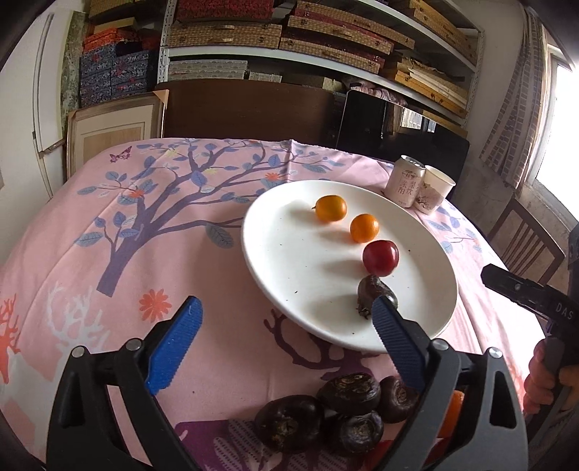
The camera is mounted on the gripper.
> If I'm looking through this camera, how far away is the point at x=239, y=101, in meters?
0.892
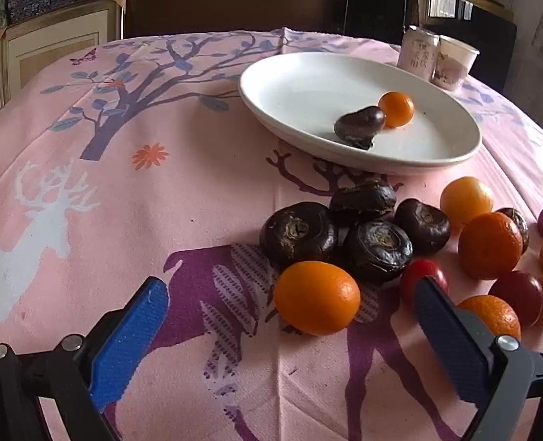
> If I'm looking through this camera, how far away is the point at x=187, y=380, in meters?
0.124
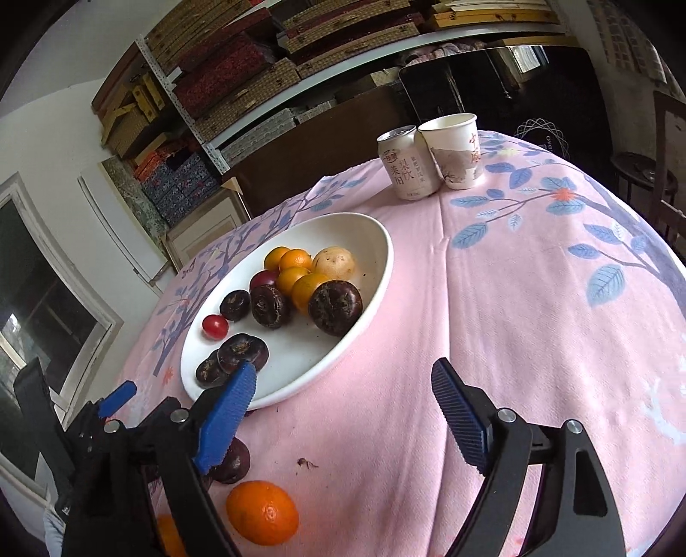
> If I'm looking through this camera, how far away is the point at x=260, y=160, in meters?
1.054
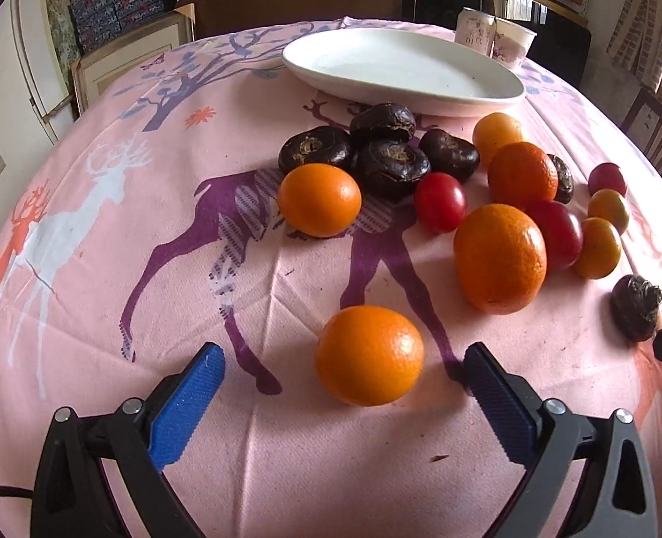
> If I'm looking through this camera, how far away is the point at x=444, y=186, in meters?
0.131
